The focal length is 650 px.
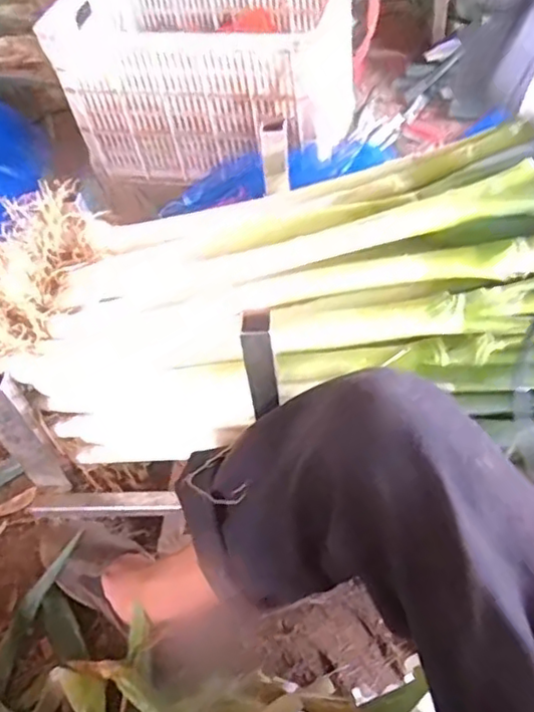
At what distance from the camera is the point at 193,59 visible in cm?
120.5

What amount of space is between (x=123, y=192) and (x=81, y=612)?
89.4 centimetres

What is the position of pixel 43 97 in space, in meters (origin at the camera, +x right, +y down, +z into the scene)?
(-0.533, -0.616, 1.630)

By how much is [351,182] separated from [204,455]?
0.308 metres

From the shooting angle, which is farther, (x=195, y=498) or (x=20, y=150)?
(x=20, y=150)

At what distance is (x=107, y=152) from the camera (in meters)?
1.385

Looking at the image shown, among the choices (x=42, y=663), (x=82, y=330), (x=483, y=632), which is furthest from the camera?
(x=42, y=663)

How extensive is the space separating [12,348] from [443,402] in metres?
0.399

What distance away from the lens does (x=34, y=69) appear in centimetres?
165.2

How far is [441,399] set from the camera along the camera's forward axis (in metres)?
0.436

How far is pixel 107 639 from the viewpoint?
79.2cm

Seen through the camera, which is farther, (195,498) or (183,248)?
(183,248)

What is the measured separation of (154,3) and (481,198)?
1.216m

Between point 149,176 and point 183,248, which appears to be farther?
point 149,176

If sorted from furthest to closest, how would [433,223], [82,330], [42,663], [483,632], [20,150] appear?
[20,150] > [42,663] > [82,330] > [433,223] > [483,632]

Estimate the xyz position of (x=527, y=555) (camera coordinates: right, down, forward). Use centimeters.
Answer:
(16.5, 12.7, 39.3)

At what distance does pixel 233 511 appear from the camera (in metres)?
0.574

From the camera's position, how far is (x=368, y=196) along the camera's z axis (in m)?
0.632

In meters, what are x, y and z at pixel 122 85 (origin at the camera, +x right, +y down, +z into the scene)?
(-0.269, -0.507, 1.273)

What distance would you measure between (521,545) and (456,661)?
0.090 metres

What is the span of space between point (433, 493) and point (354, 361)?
0.627 ft

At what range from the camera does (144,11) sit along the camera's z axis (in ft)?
4.928

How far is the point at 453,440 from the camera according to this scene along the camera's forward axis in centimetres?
41.3
